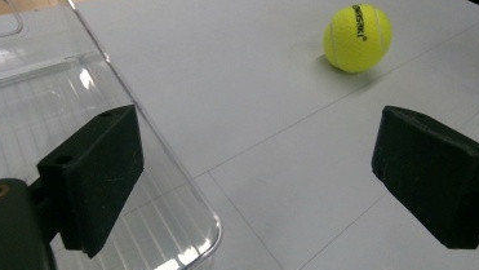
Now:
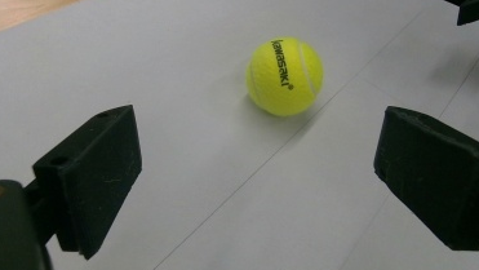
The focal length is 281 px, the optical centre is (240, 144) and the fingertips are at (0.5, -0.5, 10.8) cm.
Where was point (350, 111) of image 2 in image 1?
[409, 81]
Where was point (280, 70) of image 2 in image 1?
[358, 24]
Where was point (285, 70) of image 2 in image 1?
[362, 24]
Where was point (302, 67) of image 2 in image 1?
[377, 24]
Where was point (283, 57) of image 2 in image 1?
[361, 14]
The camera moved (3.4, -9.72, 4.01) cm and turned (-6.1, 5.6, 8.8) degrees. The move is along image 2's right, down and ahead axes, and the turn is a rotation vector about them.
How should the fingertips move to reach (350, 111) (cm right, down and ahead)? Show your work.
In image 1: (409, 81)
Lens distortion: small
With the camera's turn undone = (409, 81) rotated by (6.1, -5.6, -8.8) degrees = (365, 30)
Disparity in y = 30 - 111 = -81 px
Pixels from centre = 30 - 144 = -114 px
Depth = (focal length · move down - pixels from centre · move ahead) / disparity = (281 · (-9.72) - (-114) · 4.01) / (-81) = (-2731.32 - (-457.14)) / (-81) = -2274.18 / (-81) = 28.1 cm
Right of the camera = (x - centre x) · depth / focal length = (350 - 240) · 28.1 / 281 = 11.0 cm
Down from the camera = (y - centre y) · depth / focal length = (111 - 144) · 28.1 / 281 = -3.3 cm
From the fingertips = (right, down, depth) - fingertips = (11.0, -3.3, 28.1) - (0.5, -0.5, 10.8) = (10.5, -2.8, 17.3) cm
Would the fingertips close on that exact spot? no
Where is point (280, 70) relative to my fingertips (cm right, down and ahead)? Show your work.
In image 1: (358, 24)
Lens distortion: small
With the camera's turn undone = (358, 24) rotated by (6.1, -5.6, -8.8) degrees = (310, -24)
Disparity in y = -24 - 70 = -94 px
Pixels from centre = -24 - 144 = -168 px
Depth = (focal length · move down - pixels from centre · move ahead) / disparity = (281 · (-9.72) - (-168) · 4.01) / (-94) = (-2731.32 - (-673.68)) / (-94) = -2057.64 / (-94) = 21.9 cm
Right of the camera = (x - centre x) · depth / focal length = (280 - 240) · 21.9 / 281 = 3.1 cm
Down from the camera = (y - centre y) · depth / focal length = (70 - 144) · 21.9 / 281 = -5.8 cm
From the fingertips = (right, down, depth) - fingertips = (3.1, -5.8, 21.9) - (0.5, -0.5, 10.8) = (2.6, -5.3, 11.1) cm
Would the fingertips close on that exact spot? no
